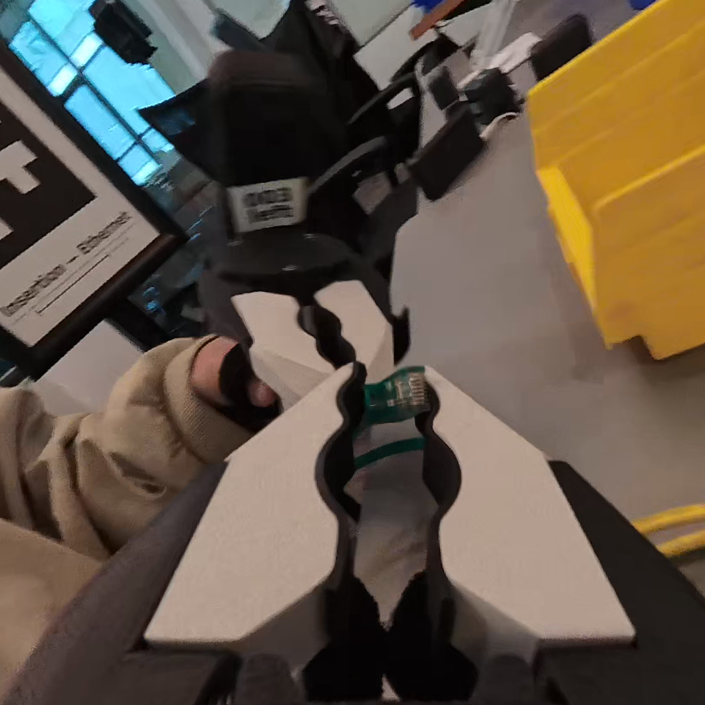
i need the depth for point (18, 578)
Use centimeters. I'd say 29.4 cm.
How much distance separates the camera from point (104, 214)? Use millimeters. Somewhere near 587 mm.
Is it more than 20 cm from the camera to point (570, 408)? Yes
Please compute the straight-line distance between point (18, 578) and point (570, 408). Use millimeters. They're about 348 mm apart.
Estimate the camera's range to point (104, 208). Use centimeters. Depth: 58.7 cm.
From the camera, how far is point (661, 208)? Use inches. Depth: 7.2 in.
